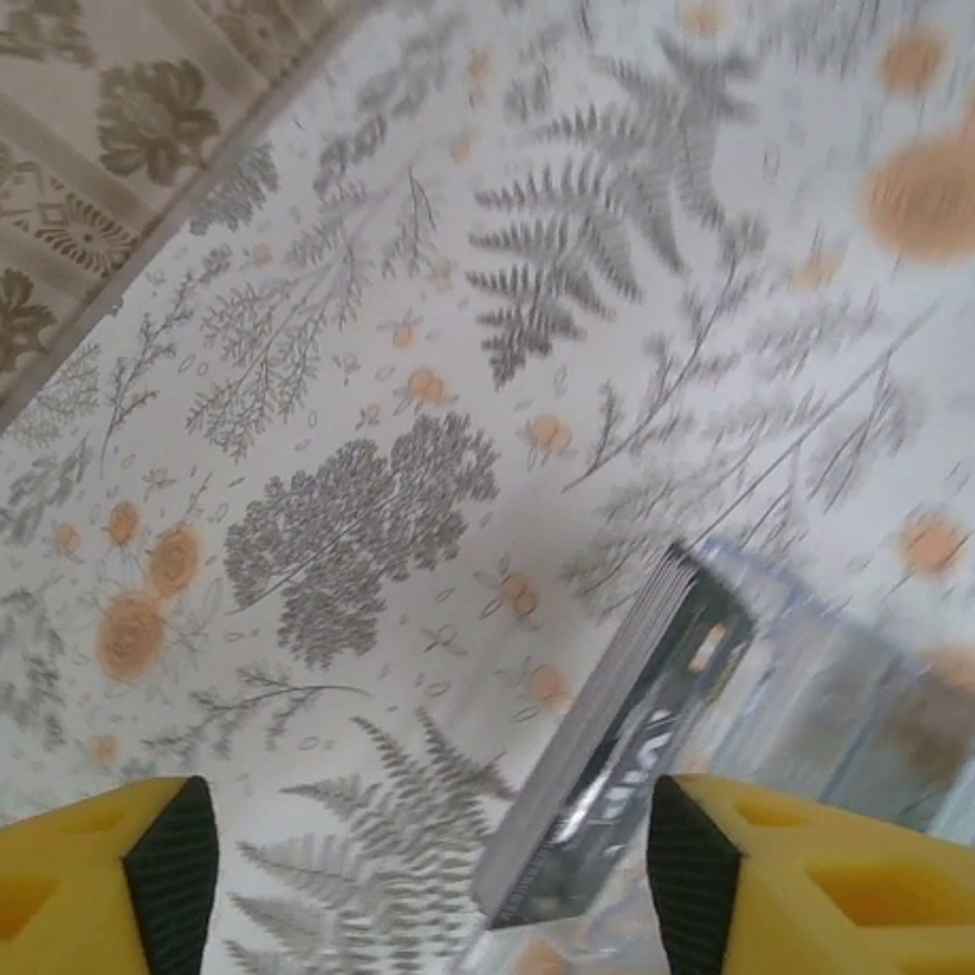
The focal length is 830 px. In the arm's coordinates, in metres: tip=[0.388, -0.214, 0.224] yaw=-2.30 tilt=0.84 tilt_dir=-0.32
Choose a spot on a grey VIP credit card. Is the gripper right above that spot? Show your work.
Grey VIP credit card: at (546, 861)
Going straight down, the gripper lands at: (616, 788)
Offset right in the picture: about -0.016 m
Offset up in the picture: about -0.015 m
Picture right, in the arm's axes = (cos(yaw), sin(yaw)) = (cos(-2.30), sin(-2.30)) = (-0.666, -0.746)
Picture up, in the arm's axes = (-sin(yaw), cos(yaw)) = (0.746, -0.666)
Move = offset right * picture right + offset up * picture up = -0.016 * (-0.666, -0.746) + (-0.015) * (0.746, -0.666) = (-0.001, 0.022) m
New position = tip + move = (0.388, -0.214) + (-0.001, 0.022) = (0.387, -0.192) m
Distance to move = sqrt((-0.001)^2 + 0.022^2) = 0.022 m
Lined up (within 0.02 m)? 0.022 >= 0.02, so no
